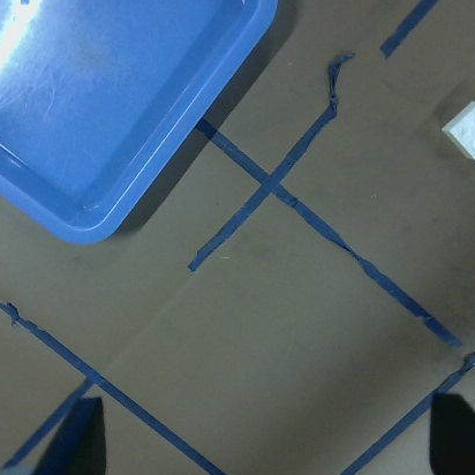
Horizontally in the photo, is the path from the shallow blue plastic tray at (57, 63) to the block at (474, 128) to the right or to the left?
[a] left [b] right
b
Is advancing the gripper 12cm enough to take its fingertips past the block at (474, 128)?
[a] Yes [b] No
b
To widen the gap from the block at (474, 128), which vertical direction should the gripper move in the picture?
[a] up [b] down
b
